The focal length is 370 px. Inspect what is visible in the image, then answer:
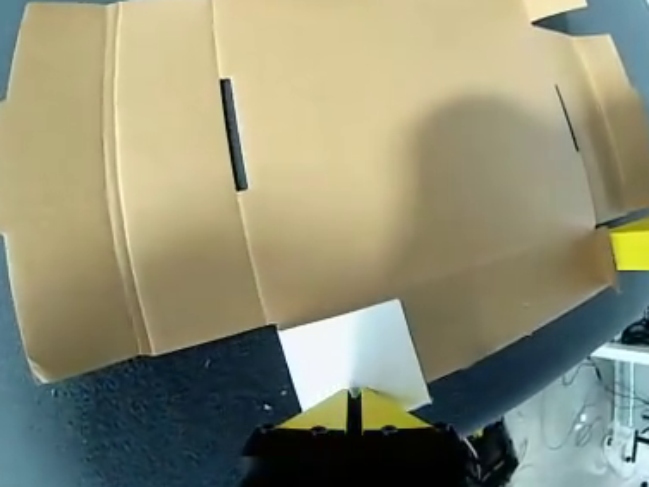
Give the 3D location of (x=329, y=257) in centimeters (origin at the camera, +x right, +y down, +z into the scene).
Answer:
(0.2, 0.5, 12.4)

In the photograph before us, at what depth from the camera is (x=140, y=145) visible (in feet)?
0.354

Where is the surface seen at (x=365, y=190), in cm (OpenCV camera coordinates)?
(1.5, -1.9, 13.0)

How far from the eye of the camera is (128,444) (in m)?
0.100

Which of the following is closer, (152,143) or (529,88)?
(152,143)

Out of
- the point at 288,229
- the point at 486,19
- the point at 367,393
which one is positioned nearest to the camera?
the point at 367,393

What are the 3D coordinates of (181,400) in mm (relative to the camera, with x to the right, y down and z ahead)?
(-49, 52, 108)

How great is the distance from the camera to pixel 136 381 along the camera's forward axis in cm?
10.4

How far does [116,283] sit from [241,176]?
0.055 meters

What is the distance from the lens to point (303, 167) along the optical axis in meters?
0.124

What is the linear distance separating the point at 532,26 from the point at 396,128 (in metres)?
0.145

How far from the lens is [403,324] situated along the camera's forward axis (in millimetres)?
121

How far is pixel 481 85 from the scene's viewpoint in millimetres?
153

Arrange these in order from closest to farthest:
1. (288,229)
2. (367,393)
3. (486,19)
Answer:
(367,393) < (288,229) < (486,19)

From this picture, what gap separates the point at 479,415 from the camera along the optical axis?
0.139m

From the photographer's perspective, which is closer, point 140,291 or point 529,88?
point 140,291

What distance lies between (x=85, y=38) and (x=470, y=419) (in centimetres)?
22.7

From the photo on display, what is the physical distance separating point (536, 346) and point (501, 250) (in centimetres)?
5.4

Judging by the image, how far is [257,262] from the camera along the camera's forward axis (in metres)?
0.118

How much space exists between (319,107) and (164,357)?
0.336 feet

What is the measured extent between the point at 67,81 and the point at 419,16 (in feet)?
0.510

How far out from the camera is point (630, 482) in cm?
139.8
